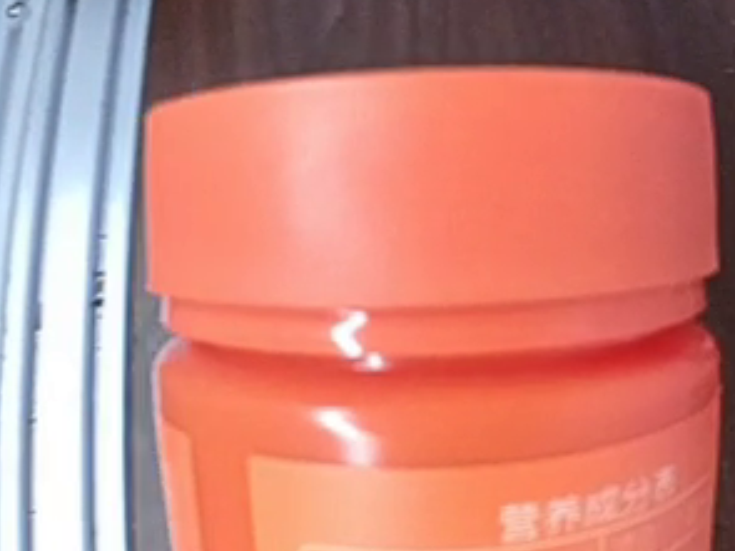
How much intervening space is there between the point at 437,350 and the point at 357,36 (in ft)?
1.133

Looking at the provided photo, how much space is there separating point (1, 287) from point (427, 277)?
0.346 meters

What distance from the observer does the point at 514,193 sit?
5.0 centimetres

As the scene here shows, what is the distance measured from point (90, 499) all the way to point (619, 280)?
310 mm

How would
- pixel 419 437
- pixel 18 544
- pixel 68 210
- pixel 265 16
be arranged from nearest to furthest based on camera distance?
pixel 419 437
pixel 18 544
pixel 68 210
pixel 265 16

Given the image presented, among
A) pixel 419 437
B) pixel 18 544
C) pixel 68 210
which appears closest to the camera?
pixel 419 437

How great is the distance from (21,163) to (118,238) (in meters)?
0.068

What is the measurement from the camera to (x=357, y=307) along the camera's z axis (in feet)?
0.167

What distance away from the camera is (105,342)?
34.1cm

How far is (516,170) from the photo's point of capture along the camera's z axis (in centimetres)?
5.0

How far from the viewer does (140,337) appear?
0.340 metres

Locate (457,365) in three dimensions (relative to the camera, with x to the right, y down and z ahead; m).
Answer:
(0.005, 0.006, 0.052)

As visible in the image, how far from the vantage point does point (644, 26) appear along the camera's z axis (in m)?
0.362

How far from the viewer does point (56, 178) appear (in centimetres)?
36.9

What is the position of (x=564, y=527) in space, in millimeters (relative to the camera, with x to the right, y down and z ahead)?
(12, 16, 51)

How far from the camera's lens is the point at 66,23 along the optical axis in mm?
400

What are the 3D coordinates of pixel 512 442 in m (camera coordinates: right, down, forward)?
(0.009, 0.010, 0.050)

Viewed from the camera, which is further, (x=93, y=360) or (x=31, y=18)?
(x=31, y=18)

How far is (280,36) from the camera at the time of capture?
0.382 metres

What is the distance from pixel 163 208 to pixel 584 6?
0.349m

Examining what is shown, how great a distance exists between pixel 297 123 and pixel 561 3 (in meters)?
0.352

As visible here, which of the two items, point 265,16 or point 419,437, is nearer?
point 419,437
